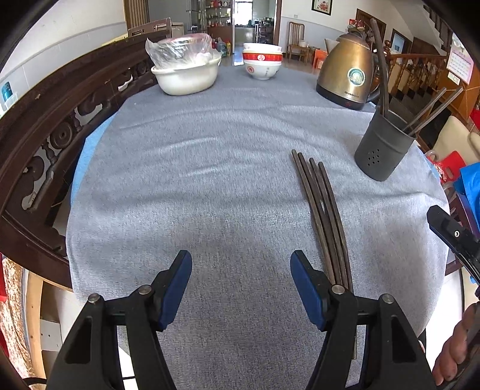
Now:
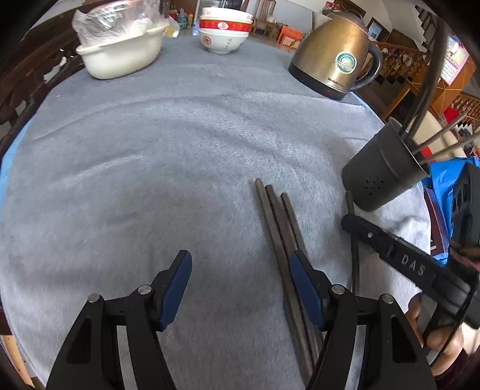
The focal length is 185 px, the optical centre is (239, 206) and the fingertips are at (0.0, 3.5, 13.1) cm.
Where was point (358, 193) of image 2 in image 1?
[366, 166]
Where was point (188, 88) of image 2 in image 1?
[242, 103]
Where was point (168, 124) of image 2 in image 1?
[232, 123]
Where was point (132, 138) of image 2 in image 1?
[207, 130]
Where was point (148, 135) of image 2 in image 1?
[219, 129]
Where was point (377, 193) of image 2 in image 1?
[378, 161]
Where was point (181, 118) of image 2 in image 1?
[240, 121]
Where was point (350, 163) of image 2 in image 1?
[358, 147]
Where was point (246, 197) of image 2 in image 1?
[284, 161]
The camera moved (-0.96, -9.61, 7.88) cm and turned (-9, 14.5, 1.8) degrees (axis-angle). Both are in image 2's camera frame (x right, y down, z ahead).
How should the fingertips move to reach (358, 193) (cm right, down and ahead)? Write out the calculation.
In image 1: (366, 166)
Lens distortion: too large to triangulate
Depth by eye ~ 18.8 cm
Right of the camera ~ 14.2 cm
Down from the camera ~ -1.5 cm
From the fingertips = (right, down, depth) - fingertips = (14.2, -1.5, 18.8) - (0.0, 3.5, 13.1) = (14.2, -5.0, 5.7) cm
Would closing now pinch that exact spot? no
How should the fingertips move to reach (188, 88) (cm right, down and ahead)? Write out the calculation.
In image 1: (242, 103)
Lens distortion: too large to triangulate
Depth by eye ~ 22.3 cm
Right of the camera ~ -7.5 cm
Down from the camera ~ -17.3 cm
From the fingertips = (right, down, depth) - fingertips = (-7.5, -17.3, 22.3) - (0.0, 3.5, 13.1) = (-7.5, -20.8, 9.2) cm
Would closing now pinch that exact spot? no
